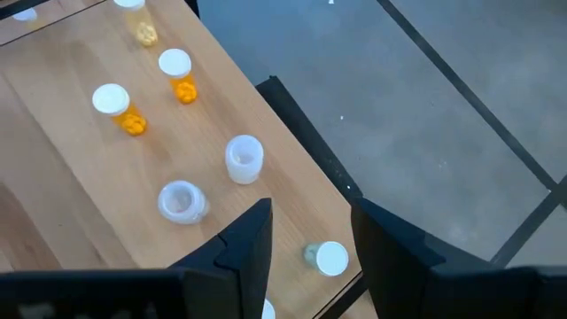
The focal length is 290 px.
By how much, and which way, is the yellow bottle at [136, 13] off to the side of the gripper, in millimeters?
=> 155 millimeters left.
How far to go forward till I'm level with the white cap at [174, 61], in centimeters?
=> 16.7 centimeters from the fingertips.
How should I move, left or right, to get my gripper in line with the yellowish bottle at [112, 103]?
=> Left.
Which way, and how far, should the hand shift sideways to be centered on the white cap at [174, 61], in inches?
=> Approximately 4.4 inches left.
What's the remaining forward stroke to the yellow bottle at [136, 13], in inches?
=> About 8.0 inches along the axis.
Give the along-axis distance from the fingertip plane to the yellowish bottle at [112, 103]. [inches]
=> 5.3 inches or so.
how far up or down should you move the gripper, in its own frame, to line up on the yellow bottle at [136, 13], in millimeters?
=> It's 91 millimeters up.
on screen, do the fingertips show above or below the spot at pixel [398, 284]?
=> In the camera image, the fingertips are above the spot at pixel [398, 284].
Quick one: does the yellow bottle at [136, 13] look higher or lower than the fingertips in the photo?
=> The yellow bottle at [136, 13] is higher in the photo.
